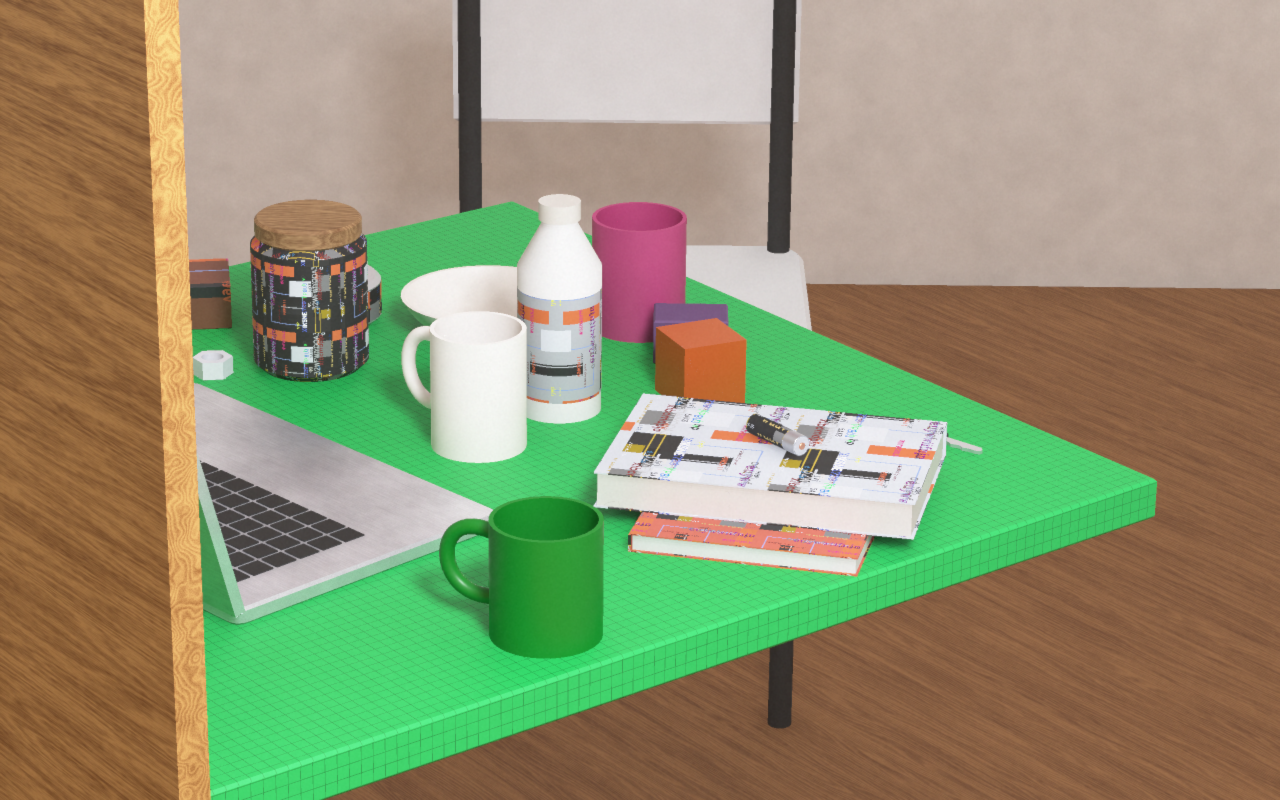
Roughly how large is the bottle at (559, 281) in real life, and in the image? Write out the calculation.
Actual size ≈ 16.4 cm
Edge pixels: (559, 194), (559, 422)
Apparent size = 422 - 194 = 228 px
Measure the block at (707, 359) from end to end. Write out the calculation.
Actual size ≈ 6.7 cm
Edge pixels: (655, 358), (745, 361)
Apparent size = √((745 - 655)² + (361 - 358)²) = 90 px
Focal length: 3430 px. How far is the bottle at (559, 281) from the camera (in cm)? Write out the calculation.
Distance = focal length · actual size / apparent size = 3430 · 16.4 / 228 = 246.7 cm
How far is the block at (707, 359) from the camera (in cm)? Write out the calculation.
Distance = focal length · actual size / apparent size = 3430 · 6.7 / 90 = 255.3 cm
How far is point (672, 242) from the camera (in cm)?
258.2
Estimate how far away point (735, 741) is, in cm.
400.8
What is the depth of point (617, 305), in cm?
259.4
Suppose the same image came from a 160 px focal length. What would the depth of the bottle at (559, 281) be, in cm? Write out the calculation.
Distance = focal length · actual size / apparent size = 160 · 16.4 / 228 = 11.5 cm
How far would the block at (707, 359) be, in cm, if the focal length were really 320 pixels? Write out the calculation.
Distance = focal length · actual size / apparent size = 320 · 6.7 / 90 = 23.8 cm
